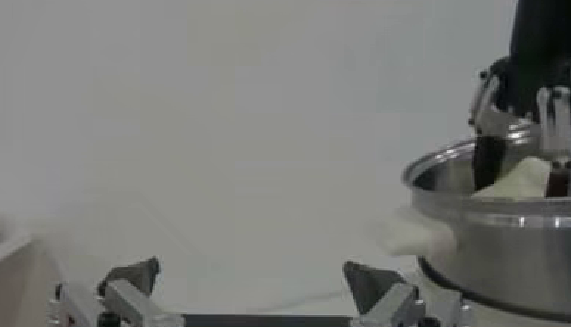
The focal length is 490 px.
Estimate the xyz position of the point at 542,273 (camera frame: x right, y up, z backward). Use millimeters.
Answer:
(149, -64, -301)

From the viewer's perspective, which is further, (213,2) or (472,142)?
(213,2)

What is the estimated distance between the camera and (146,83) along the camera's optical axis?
684 millimetres

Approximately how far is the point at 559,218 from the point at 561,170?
2.32 inches

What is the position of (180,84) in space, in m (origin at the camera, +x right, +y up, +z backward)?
(-0.152, 0.114, -0.686)

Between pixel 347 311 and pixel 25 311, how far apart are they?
1.625ft

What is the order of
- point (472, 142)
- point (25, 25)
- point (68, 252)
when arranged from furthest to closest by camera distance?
point (68, 252), point (25, 25), point (472, 142)

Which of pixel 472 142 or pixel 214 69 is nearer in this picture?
pixel 472 142

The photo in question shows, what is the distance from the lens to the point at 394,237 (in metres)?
0.36

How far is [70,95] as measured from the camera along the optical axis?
681mm

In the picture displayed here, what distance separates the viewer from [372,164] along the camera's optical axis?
714 millimetres

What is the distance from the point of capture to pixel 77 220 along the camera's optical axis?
2.329ft

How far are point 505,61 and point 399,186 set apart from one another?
362 mm

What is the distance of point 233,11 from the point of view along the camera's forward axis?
26.56 inches

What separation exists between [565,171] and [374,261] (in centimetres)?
43.4

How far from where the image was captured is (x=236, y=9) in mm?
674

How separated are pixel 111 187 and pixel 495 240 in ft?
1.81

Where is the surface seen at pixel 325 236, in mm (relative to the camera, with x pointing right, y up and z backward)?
(56, -107, -727)

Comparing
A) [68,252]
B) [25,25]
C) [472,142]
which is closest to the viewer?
[472,142]

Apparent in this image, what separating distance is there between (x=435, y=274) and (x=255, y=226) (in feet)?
1.25

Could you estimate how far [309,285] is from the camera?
2.411 ft

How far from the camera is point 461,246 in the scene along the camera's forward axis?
337 mm

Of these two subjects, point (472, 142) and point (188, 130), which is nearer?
point (472, 142)
